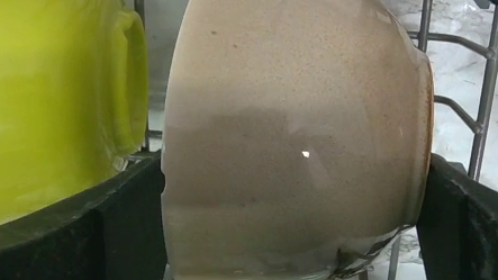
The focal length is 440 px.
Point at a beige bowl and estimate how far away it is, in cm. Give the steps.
Position in the image: (300, 98)
Edge pixels: (166, 123), (430, 138)
Span in the image = √((430 - 166)² + (138 - 123)²) = 264 px
True span ≈ 7.1 cm
Distance from the camera = focal length · true span / span in the image = 440 · 7.1 / 264 = 11.8 cm
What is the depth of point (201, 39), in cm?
11.1
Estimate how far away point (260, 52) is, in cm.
11.3
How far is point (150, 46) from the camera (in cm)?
24.7
